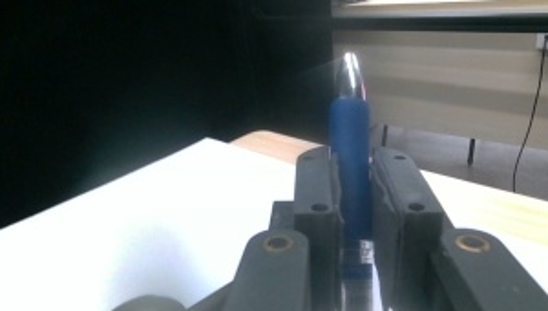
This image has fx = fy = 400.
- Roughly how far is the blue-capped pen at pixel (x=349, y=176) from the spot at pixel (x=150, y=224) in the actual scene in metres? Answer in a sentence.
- It comes to 0.4 metres.
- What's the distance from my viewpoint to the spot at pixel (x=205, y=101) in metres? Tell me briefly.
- Maybe 1.3 metres.
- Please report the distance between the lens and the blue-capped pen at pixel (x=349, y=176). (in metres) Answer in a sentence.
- The depth is 0.1 metres.
